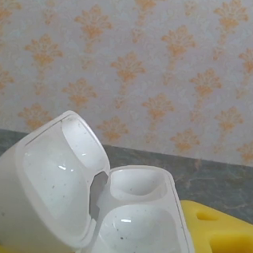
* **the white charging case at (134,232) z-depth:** 6.7 cm
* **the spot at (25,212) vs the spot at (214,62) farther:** the spot at (214,62)
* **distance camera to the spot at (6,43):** 49.6 cm
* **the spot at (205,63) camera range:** 53.7 cm
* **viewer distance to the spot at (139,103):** 56.8 cm
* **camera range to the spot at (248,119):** 60.2 cm
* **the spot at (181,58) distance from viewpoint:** 53.0 cm
